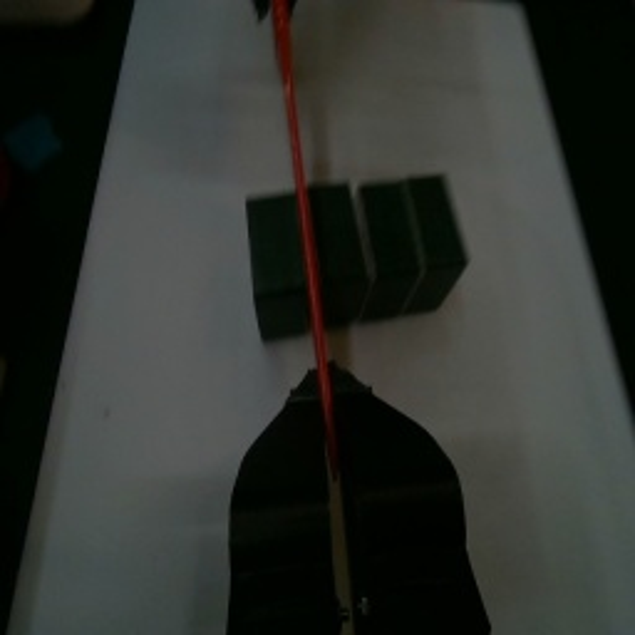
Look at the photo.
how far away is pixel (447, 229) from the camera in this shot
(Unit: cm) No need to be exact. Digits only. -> 14
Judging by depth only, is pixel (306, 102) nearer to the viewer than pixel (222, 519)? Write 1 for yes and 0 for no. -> 0
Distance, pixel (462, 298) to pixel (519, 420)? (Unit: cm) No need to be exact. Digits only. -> 4
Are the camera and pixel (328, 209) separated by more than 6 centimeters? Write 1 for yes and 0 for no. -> 1
